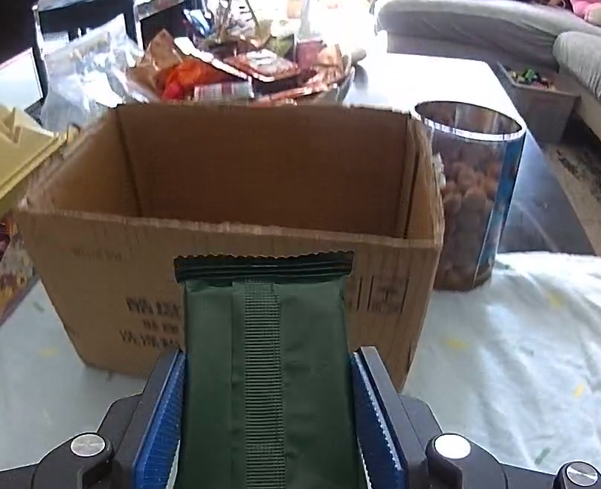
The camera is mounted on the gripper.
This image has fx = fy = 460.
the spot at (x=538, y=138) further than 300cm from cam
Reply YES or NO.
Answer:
NO
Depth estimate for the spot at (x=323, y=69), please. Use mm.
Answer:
approximately 551mm
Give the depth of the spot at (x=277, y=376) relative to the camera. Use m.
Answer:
approximately 0.111m
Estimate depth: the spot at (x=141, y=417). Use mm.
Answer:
approximately 84mm
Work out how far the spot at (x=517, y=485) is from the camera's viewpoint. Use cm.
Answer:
approximately 6.9cm
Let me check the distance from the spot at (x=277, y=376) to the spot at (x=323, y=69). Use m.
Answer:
approximately 0.509m
